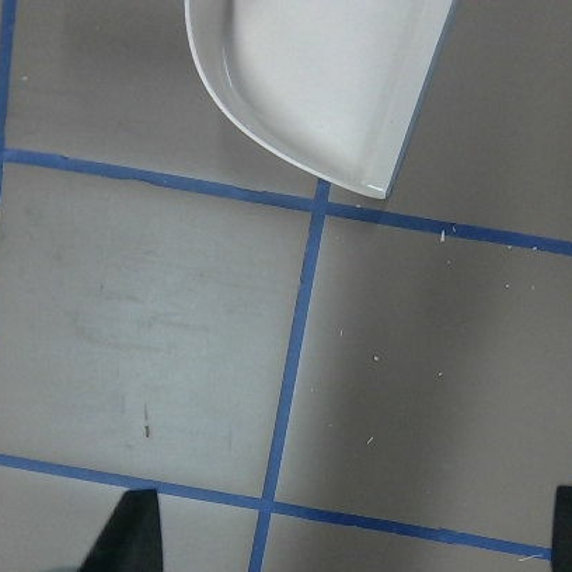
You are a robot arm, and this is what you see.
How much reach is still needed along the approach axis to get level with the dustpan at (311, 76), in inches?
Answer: 13.3 in
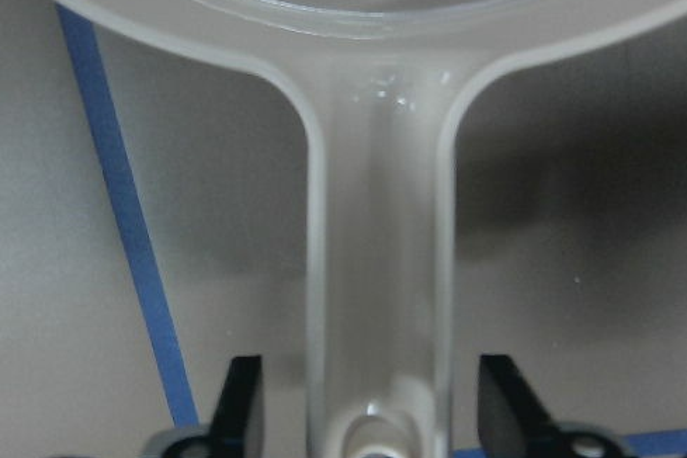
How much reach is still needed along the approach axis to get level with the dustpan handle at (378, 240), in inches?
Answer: 0.5 in
